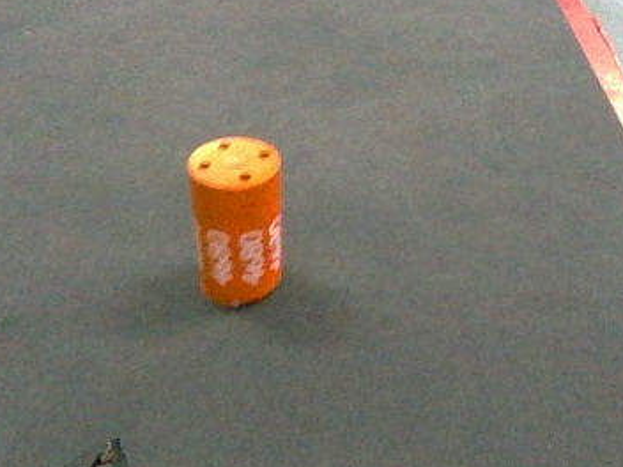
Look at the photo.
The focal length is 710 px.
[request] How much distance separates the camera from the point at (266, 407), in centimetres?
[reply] The camera is 32.7 centimetres from the point at (266, 407).
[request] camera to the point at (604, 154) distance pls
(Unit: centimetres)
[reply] The depth is 52.7 centimetres.
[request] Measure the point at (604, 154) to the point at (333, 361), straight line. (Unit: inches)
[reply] Around 11.9 inches, point to point.
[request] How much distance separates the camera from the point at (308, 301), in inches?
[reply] Looks like 15.1 inches.
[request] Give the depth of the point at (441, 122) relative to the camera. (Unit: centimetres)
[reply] The depth is 55.5 centimetres.
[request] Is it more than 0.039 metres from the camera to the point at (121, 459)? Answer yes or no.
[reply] yes
